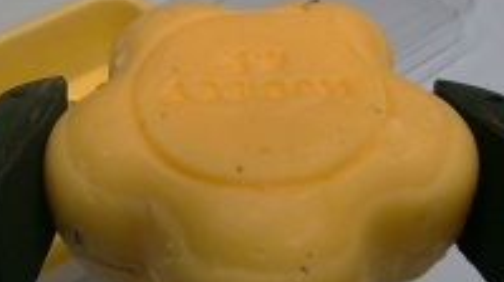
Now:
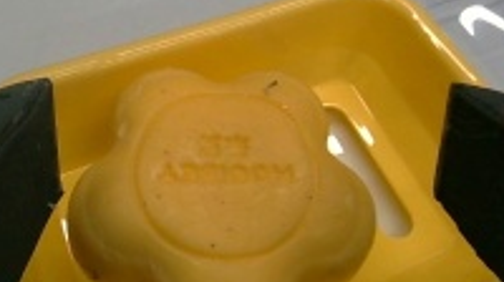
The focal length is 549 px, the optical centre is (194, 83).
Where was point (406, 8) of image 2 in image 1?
[137, 3]
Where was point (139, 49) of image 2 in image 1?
out of view
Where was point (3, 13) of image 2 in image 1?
out of view
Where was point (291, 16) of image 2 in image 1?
[57, 22]
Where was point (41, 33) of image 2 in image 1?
out of view
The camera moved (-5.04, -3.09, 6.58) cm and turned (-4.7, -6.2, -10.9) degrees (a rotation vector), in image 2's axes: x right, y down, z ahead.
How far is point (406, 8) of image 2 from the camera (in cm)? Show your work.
Match in image 1: (137, 3)
Lens distortion: small
Corrected for the turn = (137, 3) rotated by (4.7, 6.2, 10.9) degrees = (216, -47)
Disparity in x = 216 - 406 = -190 px
Pixels from centre = 216 - 194 = 22 px
Depth = (focal length · move right - pixels from centre · move ahead) / disparity = (549 · (-5.04) - 22 · 6.58) / (-190) = (-2766.96 - 144.76) / (-190) = -2911.72 / (-190) = 15.3 cm
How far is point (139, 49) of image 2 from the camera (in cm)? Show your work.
Match in image 1: out of view, so can't triangulate
Depth by eye ≈ 14.0 cm
